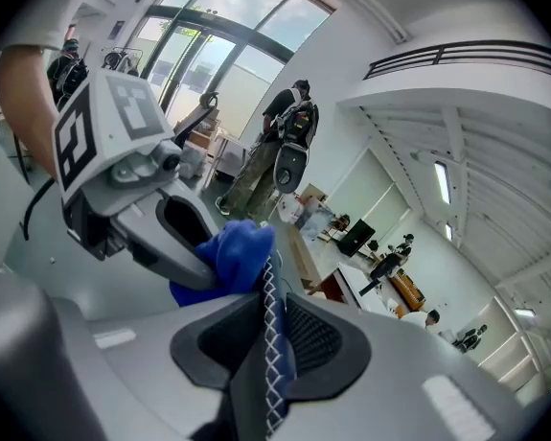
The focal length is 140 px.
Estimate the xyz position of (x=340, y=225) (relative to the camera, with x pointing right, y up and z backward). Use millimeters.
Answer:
(1770, -139, -3731)

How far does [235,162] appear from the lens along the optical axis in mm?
2093

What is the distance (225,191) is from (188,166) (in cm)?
66.0

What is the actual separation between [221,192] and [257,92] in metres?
2.18

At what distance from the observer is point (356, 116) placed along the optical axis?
2357 millimetres

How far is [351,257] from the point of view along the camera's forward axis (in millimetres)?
3909

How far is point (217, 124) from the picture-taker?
186.7 cm

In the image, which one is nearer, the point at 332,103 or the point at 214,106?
the point at 214,106

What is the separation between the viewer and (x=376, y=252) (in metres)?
4.69

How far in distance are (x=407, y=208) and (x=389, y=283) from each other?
2789 mm

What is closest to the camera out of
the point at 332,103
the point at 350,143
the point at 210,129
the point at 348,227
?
the point at 210,129

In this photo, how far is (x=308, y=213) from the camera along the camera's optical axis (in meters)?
3.01

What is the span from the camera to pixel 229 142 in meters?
1.90

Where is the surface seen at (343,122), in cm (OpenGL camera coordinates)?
(136.0, 196.9, -242.6)

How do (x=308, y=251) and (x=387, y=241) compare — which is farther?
(x=387, y=241)

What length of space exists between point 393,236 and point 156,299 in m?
6.22

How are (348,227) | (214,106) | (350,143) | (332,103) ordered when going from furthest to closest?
(348,227) > (350,143) > (332,103) > (214,106)

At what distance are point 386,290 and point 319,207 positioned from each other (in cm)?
349.7

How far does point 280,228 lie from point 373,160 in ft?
9.82

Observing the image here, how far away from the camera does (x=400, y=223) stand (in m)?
4.30

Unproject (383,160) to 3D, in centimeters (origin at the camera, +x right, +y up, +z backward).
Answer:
(272.4, 151.8, -300.7)

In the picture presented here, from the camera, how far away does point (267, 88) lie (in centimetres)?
228.5

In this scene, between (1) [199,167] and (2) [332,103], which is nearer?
(1) [199,167]
